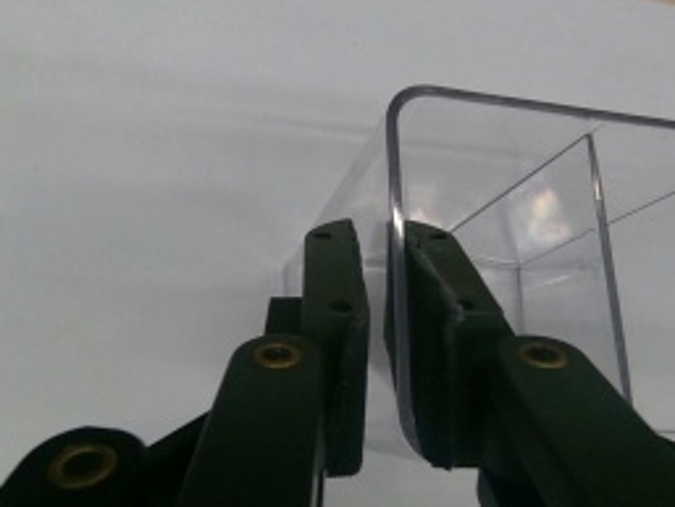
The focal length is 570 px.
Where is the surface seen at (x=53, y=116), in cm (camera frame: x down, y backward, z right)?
(-4.4, -18.3, -9.1)

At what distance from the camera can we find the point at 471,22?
9.26 inches

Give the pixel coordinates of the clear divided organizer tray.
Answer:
(618, 277)

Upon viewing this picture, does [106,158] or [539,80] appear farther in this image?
[539,80]

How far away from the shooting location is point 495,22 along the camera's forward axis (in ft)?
0.783

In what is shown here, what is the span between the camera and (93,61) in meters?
0.192

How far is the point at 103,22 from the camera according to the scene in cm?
19.7

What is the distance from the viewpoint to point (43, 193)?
17.6 centimetres

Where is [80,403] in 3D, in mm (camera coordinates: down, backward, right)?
(43, -162, -74)

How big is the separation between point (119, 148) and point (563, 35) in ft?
0.618

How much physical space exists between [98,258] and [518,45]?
0.184 metres

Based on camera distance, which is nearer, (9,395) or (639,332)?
(9,395)

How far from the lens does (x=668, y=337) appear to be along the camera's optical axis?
218mm

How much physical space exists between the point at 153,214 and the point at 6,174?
0.045m

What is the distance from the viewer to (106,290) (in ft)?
0.566

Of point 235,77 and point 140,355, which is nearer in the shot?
point 140,355

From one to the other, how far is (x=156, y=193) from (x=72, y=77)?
0.048 meters

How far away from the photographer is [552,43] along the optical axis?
0.798 ft
